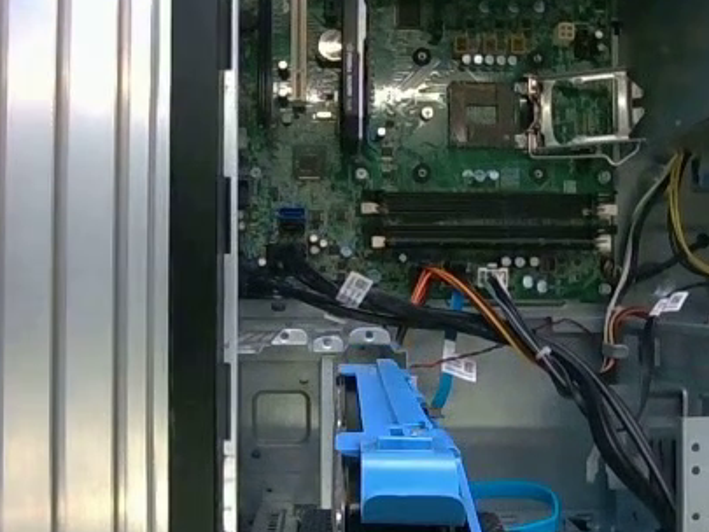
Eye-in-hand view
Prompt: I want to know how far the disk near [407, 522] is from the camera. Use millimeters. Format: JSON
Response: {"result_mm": 121}

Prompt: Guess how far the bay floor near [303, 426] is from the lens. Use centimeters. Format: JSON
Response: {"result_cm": 45.0}

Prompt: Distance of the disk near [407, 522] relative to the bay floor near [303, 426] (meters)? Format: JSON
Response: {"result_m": 0.337}

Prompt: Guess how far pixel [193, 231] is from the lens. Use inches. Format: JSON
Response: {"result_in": 11.0}

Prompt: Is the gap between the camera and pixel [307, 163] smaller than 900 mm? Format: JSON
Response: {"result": true}

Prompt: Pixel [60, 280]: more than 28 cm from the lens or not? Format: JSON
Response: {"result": true}

